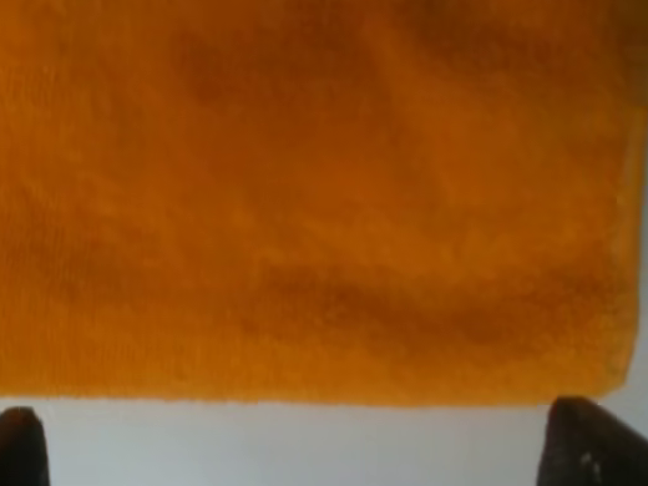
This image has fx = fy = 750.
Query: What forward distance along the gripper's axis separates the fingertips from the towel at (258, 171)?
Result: 62 millimetres
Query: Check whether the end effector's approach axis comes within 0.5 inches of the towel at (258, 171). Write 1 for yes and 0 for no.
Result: 0
